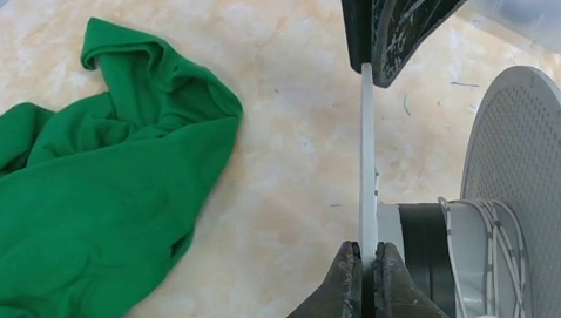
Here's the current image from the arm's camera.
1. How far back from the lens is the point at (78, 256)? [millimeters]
Approximately 347 mm.
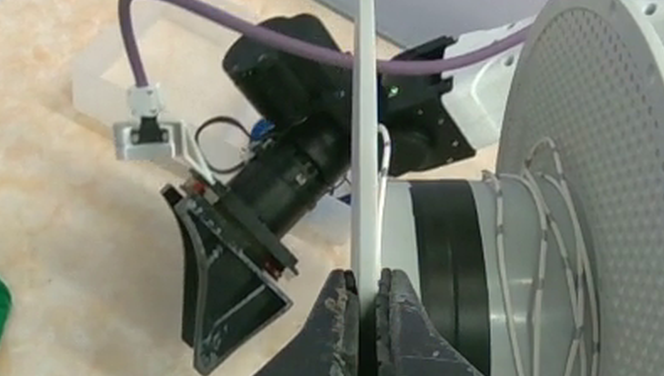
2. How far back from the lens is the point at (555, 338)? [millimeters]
Approximately 172 mm.
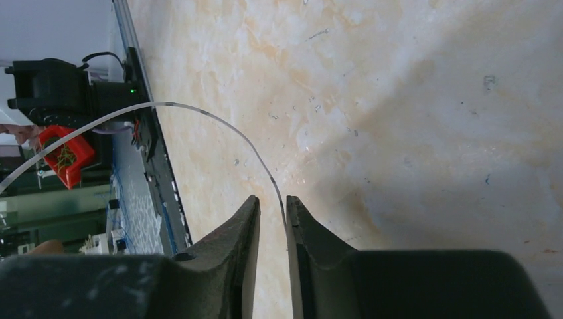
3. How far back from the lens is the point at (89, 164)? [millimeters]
Approximately 773 mm.
